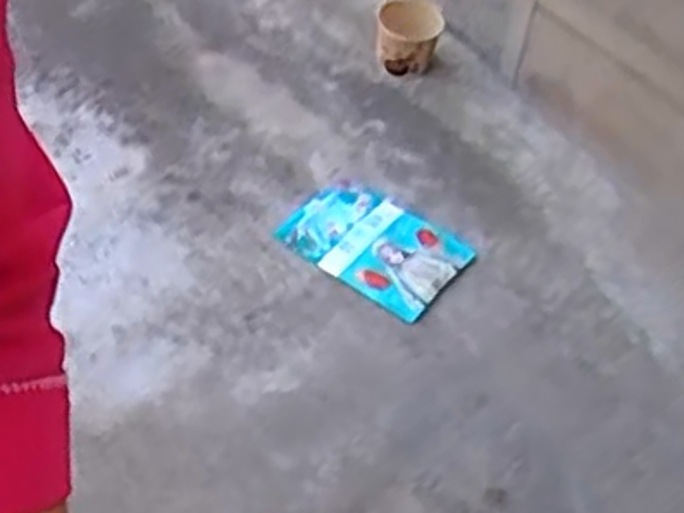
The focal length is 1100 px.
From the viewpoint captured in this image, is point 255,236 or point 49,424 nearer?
point 49,424

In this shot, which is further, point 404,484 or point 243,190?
point 243,190

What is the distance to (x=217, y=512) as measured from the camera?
133.6 centimetres

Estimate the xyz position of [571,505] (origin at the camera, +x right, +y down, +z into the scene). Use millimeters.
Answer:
(277, 303, 1362)

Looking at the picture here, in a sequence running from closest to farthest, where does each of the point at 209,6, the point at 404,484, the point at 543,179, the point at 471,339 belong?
the point at 404,484 → the point at 471,339 → the point at 543,179 → the point at 209,6

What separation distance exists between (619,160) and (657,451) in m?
0.46

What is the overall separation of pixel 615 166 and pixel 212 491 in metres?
0.79

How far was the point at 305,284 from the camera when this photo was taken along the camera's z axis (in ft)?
5.01

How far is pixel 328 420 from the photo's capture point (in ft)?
4.57

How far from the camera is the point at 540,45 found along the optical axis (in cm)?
178.2

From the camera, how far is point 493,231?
65.12 inches

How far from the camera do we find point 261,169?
166.8 centimetres

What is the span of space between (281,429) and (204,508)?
0.447 feet

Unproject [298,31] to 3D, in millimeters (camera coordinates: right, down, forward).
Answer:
(-76, -388, 1910)

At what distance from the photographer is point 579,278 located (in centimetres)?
158.3

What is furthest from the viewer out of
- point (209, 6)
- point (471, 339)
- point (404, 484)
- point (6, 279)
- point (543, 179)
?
point (209, 6)

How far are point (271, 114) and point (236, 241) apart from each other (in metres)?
0.26

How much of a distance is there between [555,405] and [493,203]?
0.39 m

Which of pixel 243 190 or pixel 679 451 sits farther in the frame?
pixel 243 190

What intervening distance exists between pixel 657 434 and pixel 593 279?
0.25 meters

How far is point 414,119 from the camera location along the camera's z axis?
1.77m

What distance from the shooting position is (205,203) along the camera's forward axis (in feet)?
5.40

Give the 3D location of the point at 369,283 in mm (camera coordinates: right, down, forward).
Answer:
(37, 38, 1550)
